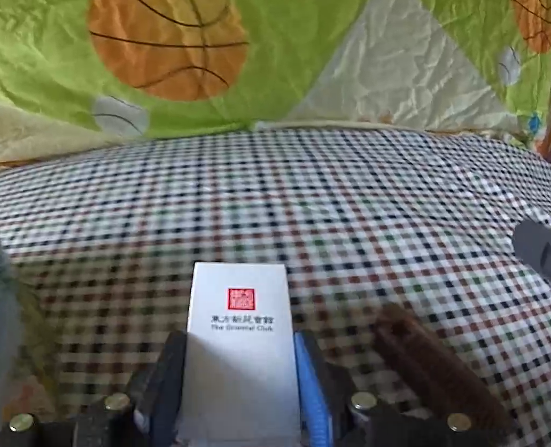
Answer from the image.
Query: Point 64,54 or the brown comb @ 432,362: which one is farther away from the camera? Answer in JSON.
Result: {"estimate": "point 64,54"}
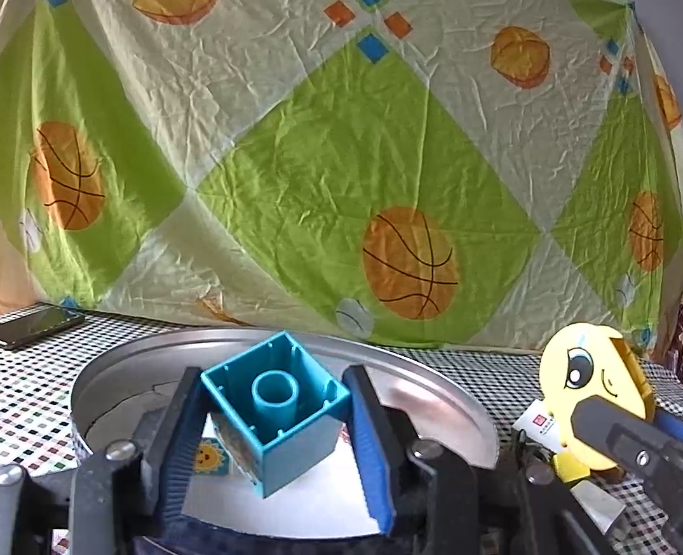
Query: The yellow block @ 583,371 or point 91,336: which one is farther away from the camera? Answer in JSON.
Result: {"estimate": "point 91,336"}
